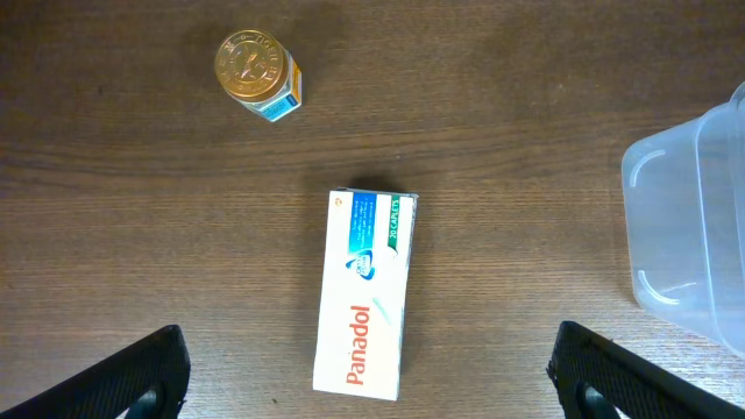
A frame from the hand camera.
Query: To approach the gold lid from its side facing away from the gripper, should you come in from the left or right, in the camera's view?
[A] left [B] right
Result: [A]
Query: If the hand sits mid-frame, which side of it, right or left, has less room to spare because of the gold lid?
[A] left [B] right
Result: [A]
